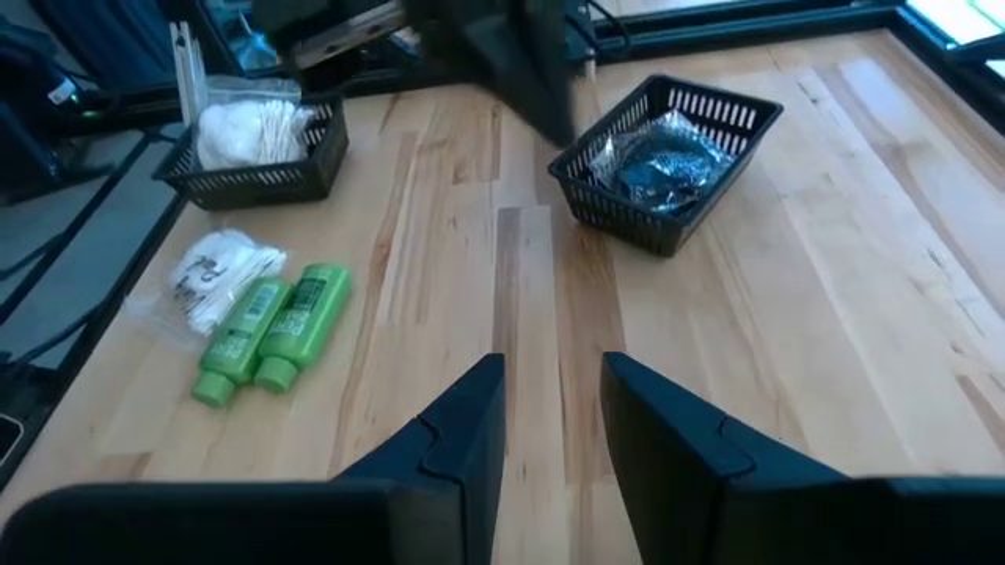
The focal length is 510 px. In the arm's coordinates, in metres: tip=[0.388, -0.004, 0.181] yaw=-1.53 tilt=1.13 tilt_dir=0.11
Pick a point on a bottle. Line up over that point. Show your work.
Bottle: pixel (291, 347)
Where the gripper would land: below the image
Offset right in the image ≈ -0.184 m
Offset up in the image ≈ 0.141 m
Image right, in the arm's axes = (cos(yaw), sin(yaw)) = (cos(-1.53), sin(-1.53)) = (0.041, -0.999)
Image up, in the arm's axes = (-sin(yaw), cos(yaw)) = (0.999, 0.041)
Move = offset right × image right + offset up × image up = -0.184 × (0.041, -0.999) + 0.141 × (0.999, 0.041) = (0.133, 0.190) m
Target = tip + move = (0.388, -0.004) + (0.133, 0.190) = (0.521, 0.186) m
Length of the move = √(0.133² + 0.190²) = 0.232 m
Lined up already (within 0.02 m)? 0.232 ≥ 0.02, so no
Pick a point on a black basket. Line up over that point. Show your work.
Black basket: pixel (734, 118)
Where the gripper would land: below the image
Offset right in the image ≈ 0.146 m
Offset up in the image ≈ 0.314 m
Image right, in the arm's axes = (cos(yaw), sin(yaw)) = (cos(-1.53), sin(-1.53)) = (0.041, -0.999)
Image up, in the arm's axes = (-sin(yaw), cos(yaw)) = (0.999, 0.041)
Move = offset right × image right + offset up × image up = 0.146 × (0.041, -0.999) + 0.314 × (0.999, 0.041) = (0.320, -0.133) m
Target = tip + move = (0.388, -0.004) + (0.320, -0.133) = (0.708, -0.137) m
Length of the move = √(0.320² + (-0.133)²) = 0.347 m
Lined up already (within 0.02 m)? 0.347 ≥ 0.02, so no
